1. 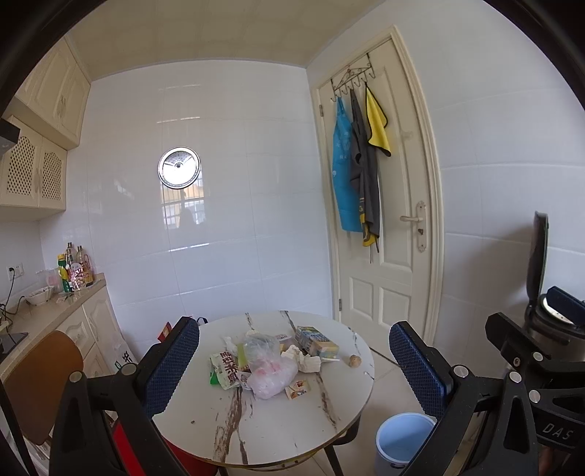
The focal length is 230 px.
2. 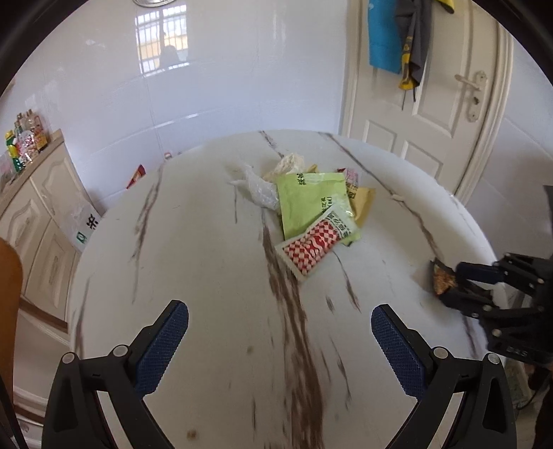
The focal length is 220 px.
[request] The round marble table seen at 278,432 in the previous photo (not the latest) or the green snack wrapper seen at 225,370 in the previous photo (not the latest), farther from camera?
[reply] The green snack wrapper
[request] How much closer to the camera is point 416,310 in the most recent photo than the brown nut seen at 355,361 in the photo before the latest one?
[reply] 255 mm
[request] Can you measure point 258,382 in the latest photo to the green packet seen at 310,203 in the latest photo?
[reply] 167 mm
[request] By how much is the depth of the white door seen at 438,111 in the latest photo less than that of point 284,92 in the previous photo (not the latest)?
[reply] 669 mm
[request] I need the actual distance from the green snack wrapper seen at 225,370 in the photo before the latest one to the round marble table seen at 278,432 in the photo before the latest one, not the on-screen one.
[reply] 203 mm
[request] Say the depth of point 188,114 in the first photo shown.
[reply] 1097 mm
